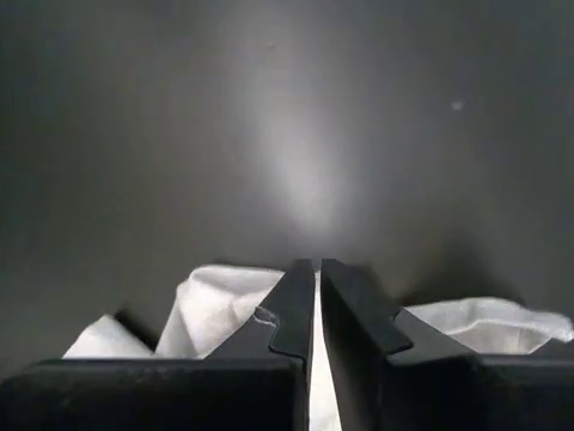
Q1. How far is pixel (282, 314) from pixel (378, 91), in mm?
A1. 156 millimeters.

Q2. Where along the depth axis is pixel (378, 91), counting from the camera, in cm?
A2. 19.7 centimeters.

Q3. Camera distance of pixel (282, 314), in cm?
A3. 7.2 centimeters.

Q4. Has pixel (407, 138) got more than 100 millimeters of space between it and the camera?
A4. Yes.

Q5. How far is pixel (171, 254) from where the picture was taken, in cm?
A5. 22.3 centimeters.

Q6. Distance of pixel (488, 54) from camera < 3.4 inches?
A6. No.

